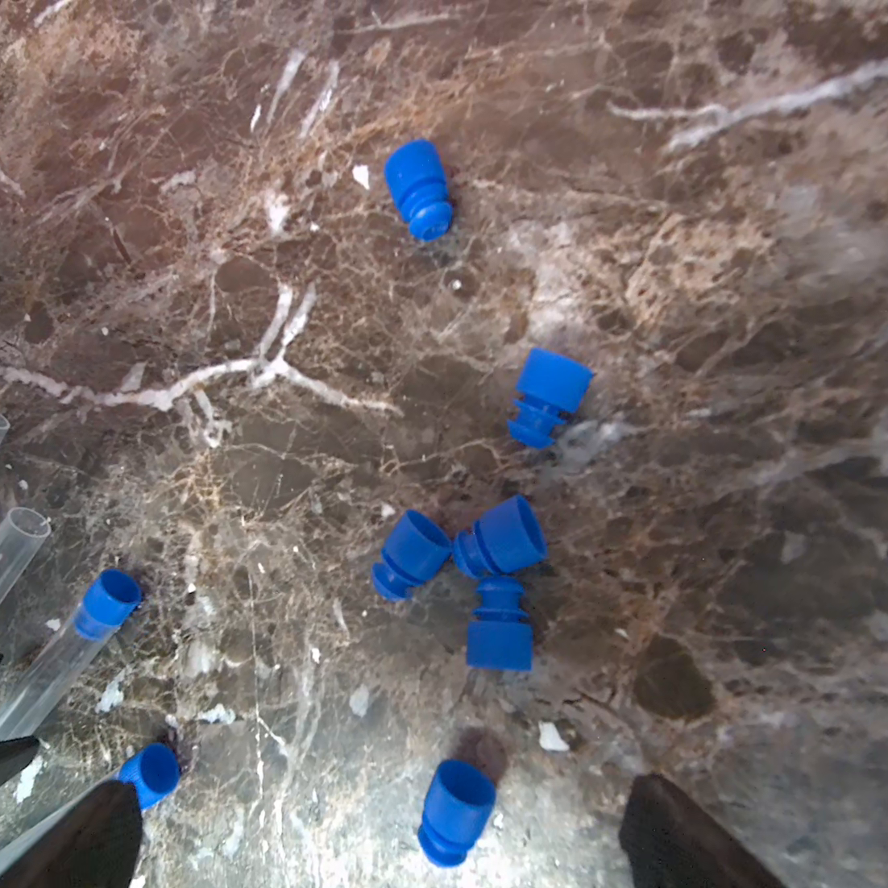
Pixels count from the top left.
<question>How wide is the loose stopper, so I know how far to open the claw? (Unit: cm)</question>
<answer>approx. 1.5 cm</answer>
